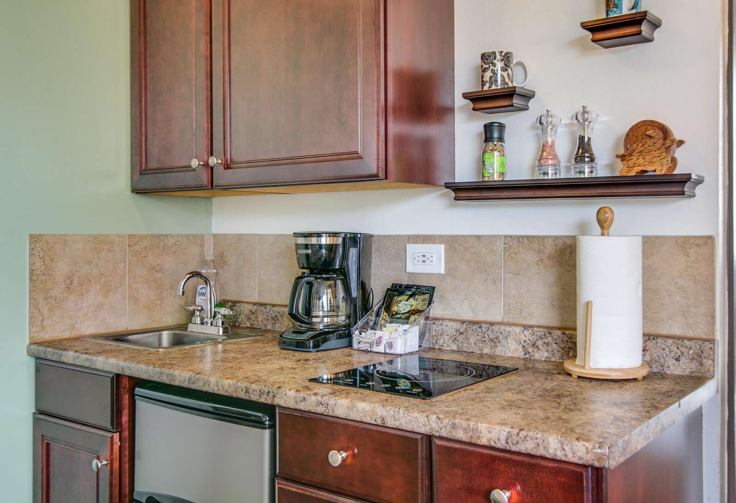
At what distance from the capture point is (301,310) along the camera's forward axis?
6.37ft

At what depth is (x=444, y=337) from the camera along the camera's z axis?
1.93m

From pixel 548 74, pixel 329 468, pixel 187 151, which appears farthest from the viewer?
pixel 187 151

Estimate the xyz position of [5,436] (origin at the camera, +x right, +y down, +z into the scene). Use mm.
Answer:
(-1110, 566, 1950)

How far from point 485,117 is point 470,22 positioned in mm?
290

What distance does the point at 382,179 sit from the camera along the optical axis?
1653mm

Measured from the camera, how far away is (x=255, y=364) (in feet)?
5.56

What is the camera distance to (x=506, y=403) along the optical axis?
128 centimetres

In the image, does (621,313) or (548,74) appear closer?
(621,313)

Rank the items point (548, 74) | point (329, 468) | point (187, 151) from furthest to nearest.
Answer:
1. point (187, 151)
2. point (548, 74)
3. point (329, 468)

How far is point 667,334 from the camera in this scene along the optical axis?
1554mm

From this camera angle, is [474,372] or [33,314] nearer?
[474,372]

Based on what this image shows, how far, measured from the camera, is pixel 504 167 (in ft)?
5.79

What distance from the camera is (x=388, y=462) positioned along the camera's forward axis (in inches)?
49.6

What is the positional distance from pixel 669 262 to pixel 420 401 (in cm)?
73

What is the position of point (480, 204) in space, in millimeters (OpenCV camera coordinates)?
(332, -138, 1868)

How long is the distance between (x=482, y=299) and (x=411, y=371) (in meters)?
0.38

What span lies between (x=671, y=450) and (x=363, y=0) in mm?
1295

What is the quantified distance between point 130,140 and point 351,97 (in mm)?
995

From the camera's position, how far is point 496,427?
112 cm

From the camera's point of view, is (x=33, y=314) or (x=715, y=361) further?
(x=33, y=314)

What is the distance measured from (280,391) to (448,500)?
1.44 feet

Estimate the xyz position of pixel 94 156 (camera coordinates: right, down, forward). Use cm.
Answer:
(-93, -33, 218)
